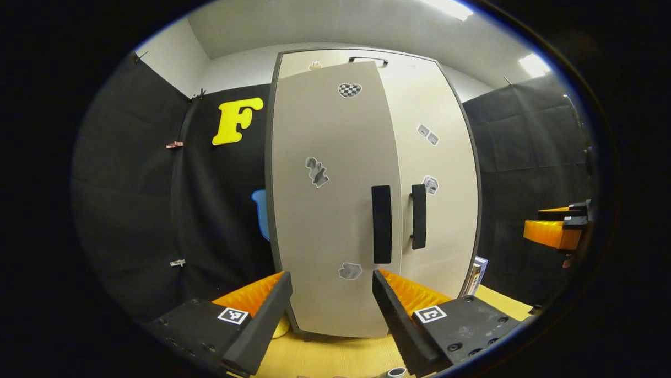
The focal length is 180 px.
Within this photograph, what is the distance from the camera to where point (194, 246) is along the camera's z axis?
693mm

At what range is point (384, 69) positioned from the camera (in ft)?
1.167

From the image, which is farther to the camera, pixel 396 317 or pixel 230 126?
pixel 230 126

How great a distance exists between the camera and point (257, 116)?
84.9 cm

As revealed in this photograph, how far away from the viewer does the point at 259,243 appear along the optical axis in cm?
82.0

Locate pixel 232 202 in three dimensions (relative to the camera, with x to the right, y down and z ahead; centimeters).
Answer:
(-53.1, 8.0, 80.0)

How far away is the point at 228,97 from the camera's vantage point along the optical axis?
0.812 meters

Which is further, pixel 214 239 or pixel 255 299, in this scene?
pixel 214 239

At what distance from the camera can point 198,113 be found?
2.454ft

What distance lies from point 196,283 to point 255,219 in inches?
24.47

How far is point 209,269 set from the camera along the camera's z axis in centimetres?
71.2

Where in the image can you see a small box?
(478, 273)

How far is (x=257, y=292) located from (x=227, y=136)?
986mm

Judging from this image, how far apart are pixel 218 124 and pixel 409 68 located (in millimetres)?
987

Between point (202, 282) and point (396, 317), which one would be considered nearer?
point (396, 317)

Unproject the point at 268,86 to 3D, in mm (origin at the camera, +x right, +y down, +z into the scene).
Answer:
(-408, -719, 863)

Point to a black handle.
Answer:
(381, 223)

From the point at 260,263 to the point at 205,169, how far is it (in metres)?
0.652

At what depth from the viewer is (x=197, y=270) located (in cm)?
67.1

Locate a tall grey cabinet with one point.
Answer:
(364, 199)
